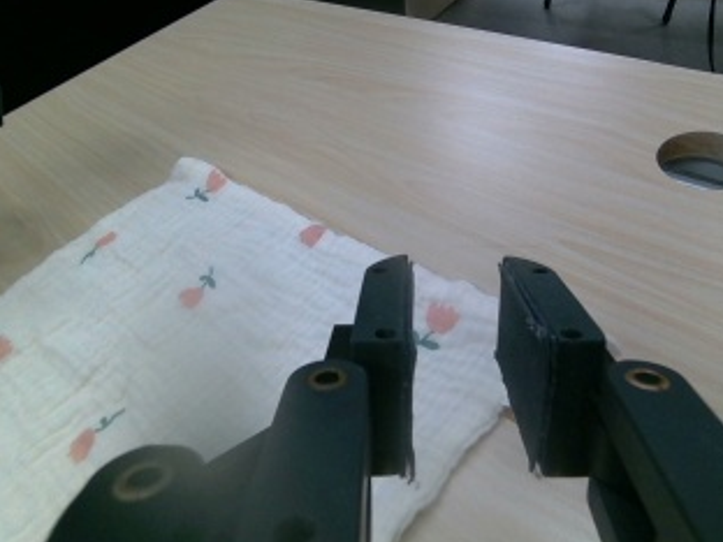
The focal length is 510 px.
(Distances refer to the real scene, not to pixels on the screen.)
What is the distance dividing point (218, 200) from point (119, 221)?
69mm

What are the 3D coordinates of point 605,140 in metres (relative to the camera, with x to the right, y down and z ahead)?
(0.144, -0.077, 0.282)

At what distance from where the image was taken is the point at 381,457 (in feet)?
0.256

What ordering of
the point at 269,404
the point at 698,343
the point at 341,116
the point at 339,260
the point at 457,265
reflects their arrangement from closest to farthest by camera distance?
1. the point at 698,343
2. the point at 269,404
3. the point at 457,265
4. the point at 339,260
5. the point at 341,116

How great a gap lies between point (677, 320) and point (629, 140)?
0.126 meters

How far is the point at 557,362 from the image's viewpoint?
7.0cm

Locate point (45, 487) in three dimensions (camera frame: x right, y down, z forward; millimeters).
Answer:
(-134, 93, 229)

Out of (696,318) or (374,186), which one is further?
(374,186)

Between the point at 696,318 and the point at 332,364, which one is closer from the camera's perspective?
the point at 332,364

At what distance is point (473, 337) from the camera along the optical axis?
0.725 feet

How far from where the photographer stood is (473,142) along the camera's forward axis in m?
0.311

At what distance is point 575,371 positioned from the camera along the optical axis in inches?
2.77

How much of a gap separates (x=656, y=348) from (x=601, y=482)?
153mm

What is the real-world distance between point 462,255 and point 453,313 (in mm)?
36

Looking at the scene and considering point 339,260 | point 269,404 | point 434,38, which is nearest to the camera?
point 269,404

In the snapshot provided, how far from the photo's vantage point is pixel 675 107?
11.22 inches

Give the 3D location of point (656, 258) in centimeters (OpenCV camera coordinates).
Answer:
(13.8, -0.6, 22.2)

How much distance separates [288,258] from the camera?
0.284 metres

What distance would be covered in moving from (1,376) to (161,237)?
0.354ft

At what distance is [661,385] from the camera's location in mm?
64

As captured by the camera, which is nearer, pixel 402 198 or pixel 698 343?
pixel 698 343

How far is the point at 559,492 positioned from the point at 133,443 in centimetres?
18.0

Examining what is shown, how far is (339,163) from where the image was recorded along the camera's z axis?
33.0 cm
